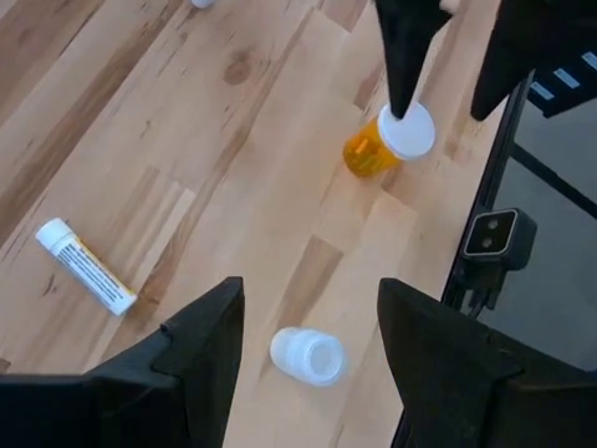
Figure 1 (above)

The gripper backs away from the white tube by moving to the right.
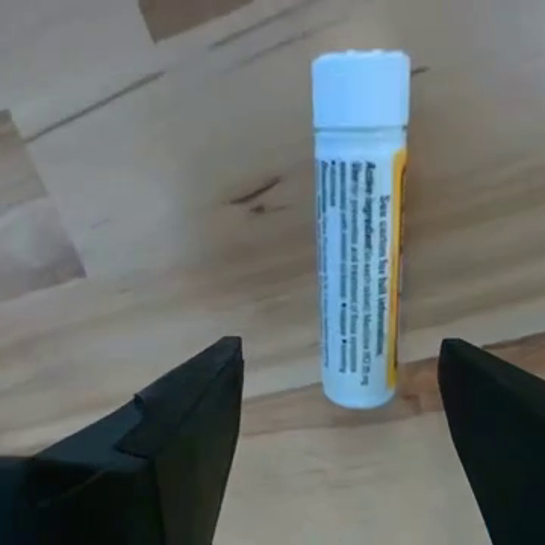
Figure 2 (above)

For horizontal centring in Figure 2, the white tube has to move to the left.
